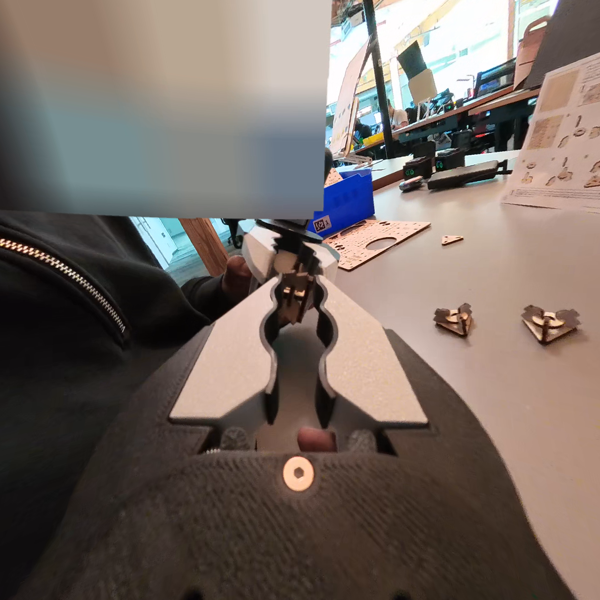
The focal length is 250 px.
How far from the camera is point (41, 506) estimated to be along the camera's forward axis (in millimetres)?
107

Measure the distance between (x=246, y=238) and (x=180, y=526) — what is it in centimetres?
16.8

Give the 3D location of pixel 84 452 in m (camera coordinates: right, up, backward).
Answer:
(-0.113, -0.080, -0.132)

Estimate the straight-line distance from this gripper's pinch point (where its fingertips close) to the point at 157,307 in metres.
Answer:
0.17

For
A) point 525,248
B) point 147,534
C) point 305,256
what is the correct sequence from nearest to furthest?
point 147,534 → point 305,256 → point 525,248

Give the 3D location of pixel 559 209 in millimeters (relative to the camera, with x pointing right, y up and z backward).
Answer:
(348, 121, -338)

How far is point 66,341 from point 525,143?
600 millimetres

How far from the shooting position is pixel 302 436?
0.18 meters

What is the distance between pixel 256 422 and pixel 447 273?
30.6 cm

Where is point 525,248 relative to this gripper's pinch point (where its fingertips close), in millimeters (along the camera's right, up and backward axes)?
(259, 45, -137)

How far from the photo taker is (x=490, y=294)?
0.25 metres

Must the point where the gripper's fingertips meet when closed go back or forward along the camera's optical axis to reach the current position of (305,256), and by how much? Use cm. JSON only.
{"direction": "forward", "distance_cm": 6.2}

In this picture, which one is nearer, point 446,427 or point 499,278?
point 446,427

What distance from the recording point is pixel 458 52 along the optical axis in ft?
16.04

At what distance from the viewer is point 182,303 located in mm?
266

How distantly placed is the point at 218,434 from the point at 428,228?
0.47m

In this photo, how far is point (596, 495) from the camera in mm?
115

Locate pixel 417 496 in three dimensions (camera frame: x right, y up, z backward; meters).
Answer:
(0.022, -0.037, -0.047)

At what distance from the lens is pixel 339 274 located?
1.319ft

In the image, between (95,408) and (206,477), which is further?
(95,408)

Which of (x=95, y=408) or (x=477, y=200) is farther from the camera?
(x=477, y=200)

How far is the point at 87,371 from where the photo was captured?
16.1 centimetres

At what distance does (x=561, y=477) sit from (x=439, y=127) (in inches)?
117.40

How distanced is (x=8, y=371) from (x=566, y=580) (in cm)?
26.3

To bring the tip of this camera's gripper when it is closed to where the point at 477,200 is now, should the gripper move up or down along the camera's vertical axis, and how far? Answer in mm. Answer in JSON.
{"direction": "up", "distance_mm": 168}

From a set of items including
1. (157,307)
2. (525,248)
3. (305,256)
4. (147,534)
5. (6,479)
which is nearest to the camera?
(147,534)

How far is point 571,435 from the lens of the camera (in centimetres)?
13.6
